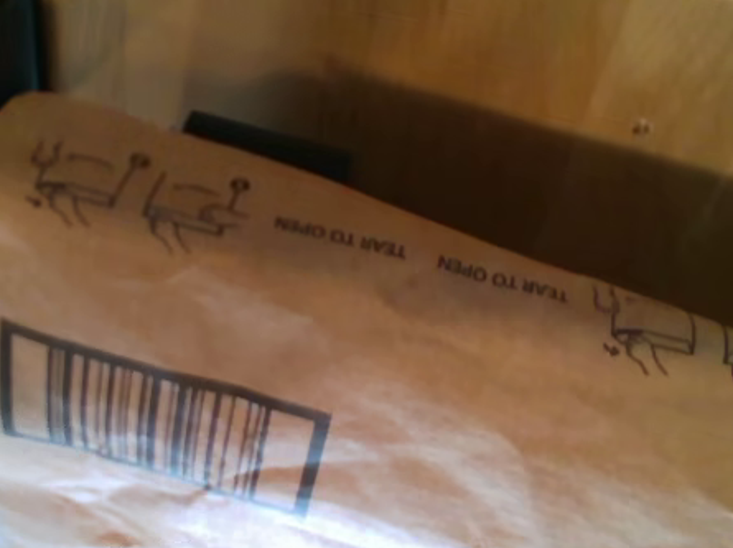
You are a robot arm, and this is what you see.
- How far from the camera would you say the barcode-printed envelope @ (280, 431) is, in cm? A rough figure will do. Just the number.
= 22
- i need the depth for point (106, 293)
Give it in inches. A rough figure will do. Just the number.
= 8
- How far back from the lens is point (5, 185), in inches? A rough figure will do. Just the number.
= 8
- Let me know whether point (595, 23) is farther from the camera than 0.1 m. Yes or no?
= Yes.
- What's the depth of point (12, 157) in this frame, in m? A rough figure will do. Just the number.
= 0.20
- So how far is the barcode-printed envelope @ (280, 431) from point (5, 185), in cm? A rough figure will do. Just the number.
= 8
